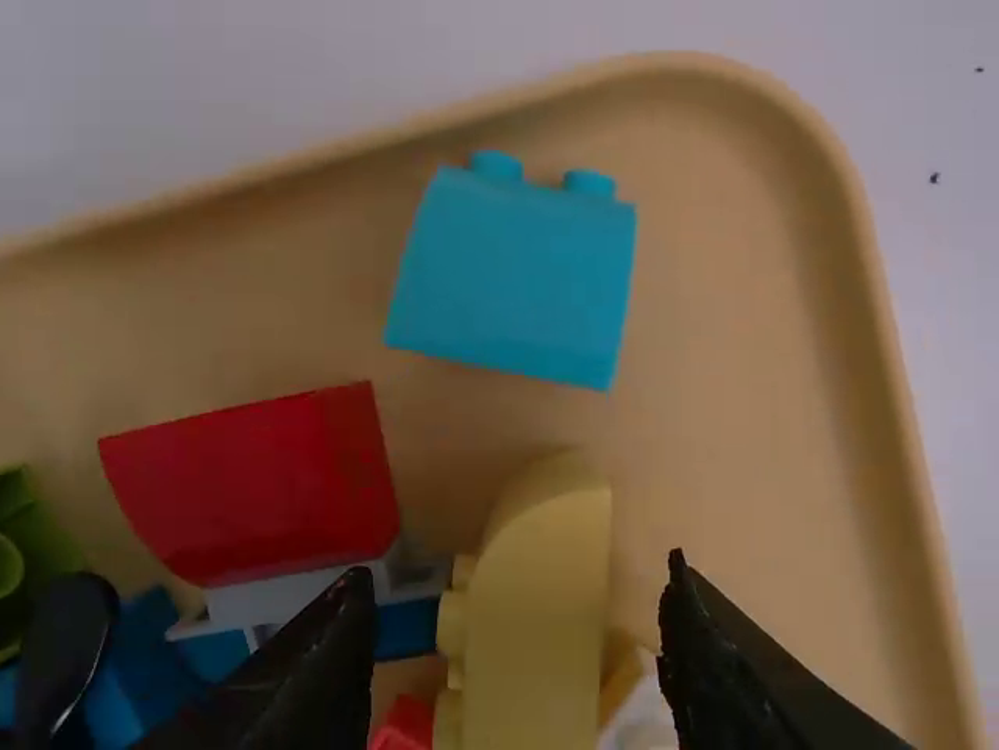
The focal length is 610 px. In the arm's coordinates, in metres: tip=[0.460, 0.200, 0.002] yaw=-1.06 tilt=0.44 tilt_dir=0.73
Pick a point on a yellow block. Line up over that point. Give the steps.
Yellow block: at (539, 641)
Going straight down, the gripper lands at: (516, 602)
Error right in the image ≈ 0.005 m
Error up in the image ≈ -0.004 m
Image right, in the arm's axes = (cos(yaw), sin(yaw)) = (cos(-1.06), sin(-1.06)) = (0.489, -0.872)
Image up, in the arm's axes = (-sin(yaw), cos(yaw)) = (0.872, 0.489)
Move = error right × image right + error up × image up = 0.005 × (0.489, -0.872) + (-0.004) × (0.872, 0.489) = (-0.001, -0.006) m
Goal = tip + move = (0.460, 0.200) + (-0.001, -0.006) = (0.459, 0.194) m
Length of the move = √((-0.001)² + (-0.006)²) = 0.006 m
Lined up before moving (within 0.02 m)? 0.006 < 0.02, so yes
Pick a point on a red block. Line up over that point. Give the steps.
Red block: at (258, 477)
Going straight down, the gripper lands at: (516, 602)
Error right in the image ≈ -0.038 m
Error up in the image ≈ 0.019 m
Image right, in the arm's axes = (cos(yaw), sin(yaw)) = (cos(-1.06), sin(-1.06)) = (0.489, -0.872)
Image up, in the arm's axes = (-sin(yaw), cos(yaw)) = (0.872, 0.489)
Move = error right × image right + error up × image up = -0.038 × (0.489, -0.872) + 0.019 × (0.872, 0.489) = (-0.002, 0.042) m
Goal = tip + move = (0.460, 0.200) + (-0.002, 0.042) = (0.458, 0.242) m
Length of the move = √((-0.002)² + 0.042²) = 0.042 m
Lined up before moving (within 0.02 m)? 0.042 ≥ 0.02, so no
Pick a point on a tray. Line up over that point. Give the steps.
Tray: at (812, 141)
Going straight down, the gripper lands at: (516, 602)
Error right in the image ≈ 0.050 m
Error up in the image ≈ 0.075 m
Image right, in the arm's axes = (cos(yaw), sin(yaw)) = (cos(-1.06), sin(-1.06)) = (0.489, -0.872)
Image up, in the arm's axes = (-sin(yaw), cos(yaw)) = (0.872, 0.489)
Move = error right × image right + error up × image up = 0.050 × (0.489, -0.872) + 0.075 × (0.872, 0.489) = (0.090, -0.007) m
Goal = tip + move = (0.460, 0.200) + (0.090, -0.007) = (0.550, 0.193) m
Length of the move = √(0.090² + (-0.007)²) = 0.090 m
Lined up before moving (within 0.02 m)? 0.090 ≥ 0.02, so no
